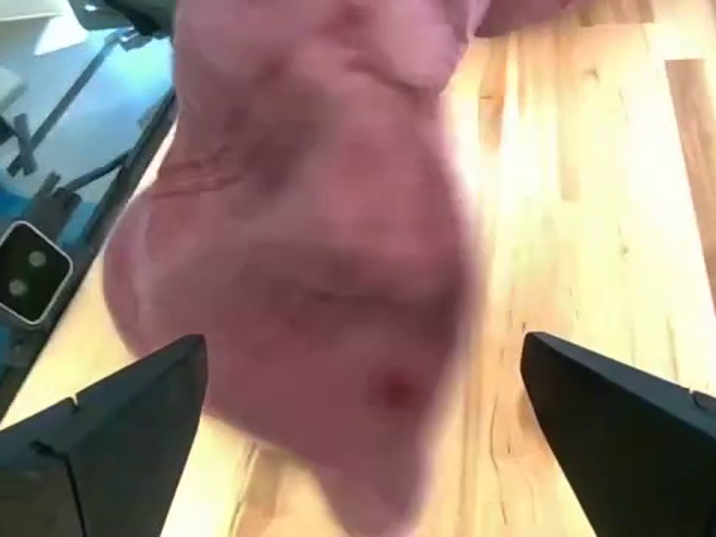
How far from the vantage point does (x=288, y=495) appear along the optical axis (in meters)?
0.191

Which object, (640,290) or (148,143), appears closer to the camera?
(640,290)

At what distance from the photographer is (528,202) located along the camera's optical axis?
9.99 inches

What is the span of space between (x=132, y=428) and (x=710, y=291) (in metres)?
0.232

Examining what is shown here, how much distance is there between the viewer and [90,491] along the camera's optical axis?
6.0 centimetres

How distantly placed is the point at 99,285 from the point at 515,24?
1.039 feet

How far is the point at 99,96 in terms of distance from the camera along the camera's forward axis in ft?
6.402

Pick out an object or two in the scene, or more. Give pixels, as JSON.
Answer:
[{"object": "maroon hat", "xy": [319, 254]}]

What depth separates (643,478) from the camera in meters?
0.075

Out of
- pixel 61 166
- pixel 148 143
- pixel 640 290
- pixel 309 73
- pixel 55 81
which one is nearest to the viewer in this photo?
pixel 309 73

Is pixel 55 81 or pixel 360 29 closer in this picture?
pixel 360 29

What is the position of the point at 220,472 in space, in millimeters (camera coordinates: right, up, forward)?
(-59, -86, 200)

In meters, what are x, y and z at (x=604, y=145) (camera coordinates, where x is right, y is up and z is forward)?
(0.132, 0.066, 0.267)

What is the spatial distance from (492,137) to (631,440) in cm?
23.3

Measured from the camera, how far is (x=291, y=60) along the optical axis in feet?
0.443

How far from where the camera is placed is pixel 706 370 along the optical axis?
0.639 ft

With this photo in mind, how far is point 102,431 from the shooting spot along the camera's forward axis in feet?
0.206

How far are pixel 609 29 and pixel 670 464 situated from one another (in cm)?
33.3
